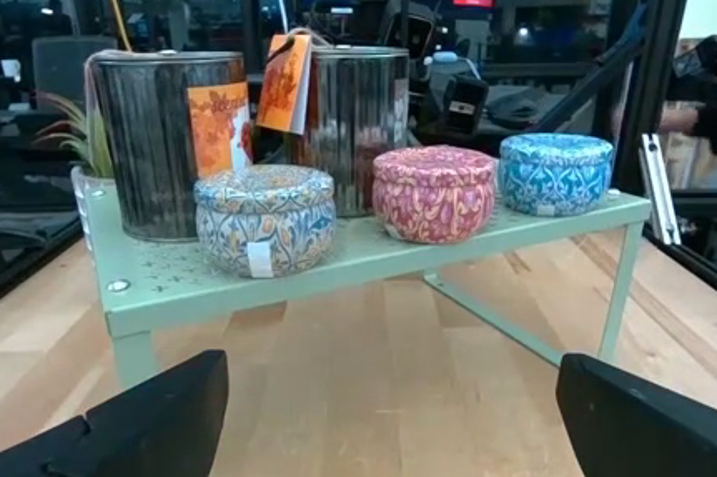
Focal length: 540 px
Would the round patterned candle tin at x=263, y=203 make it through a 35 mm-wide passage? no
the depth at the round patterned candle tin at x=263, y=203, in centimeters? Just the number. 21.5
